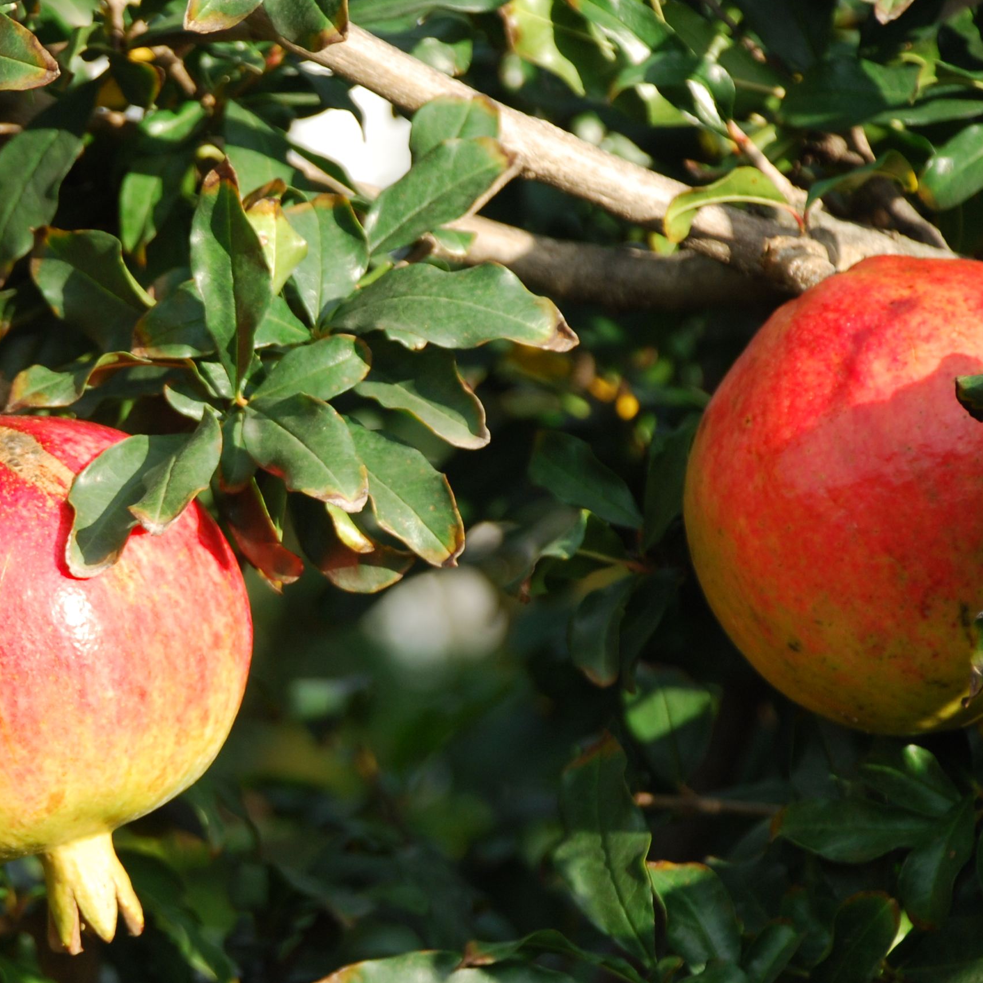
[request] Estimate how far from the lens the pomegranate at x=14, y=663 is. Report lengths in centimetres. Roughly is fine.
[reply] Depth: 48 centimetres.
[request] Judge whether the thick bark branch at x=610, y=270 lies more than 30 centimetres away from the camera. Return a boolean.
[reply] true
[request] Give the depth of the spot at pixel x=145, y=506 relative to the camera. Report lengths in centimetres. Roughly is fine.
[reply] It's roughly 49 centimetres from the lens.
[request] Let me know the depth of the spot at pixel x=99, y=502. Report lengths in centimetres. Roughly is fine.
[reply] Somewhere near 49 centimetres.
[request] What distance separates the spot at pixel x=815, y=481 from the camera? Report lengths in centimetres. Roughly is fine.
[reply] 52 centimetres from the camera.
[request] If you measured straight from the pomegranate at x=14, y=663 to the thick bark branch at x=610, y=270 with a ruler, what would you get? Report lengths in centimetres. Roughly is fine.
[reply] They're about 22 centimetres apart.
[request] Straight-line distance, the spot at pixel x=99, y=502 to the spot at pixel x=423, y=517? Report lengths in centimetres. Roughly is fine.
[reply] roughly 7 centimetres
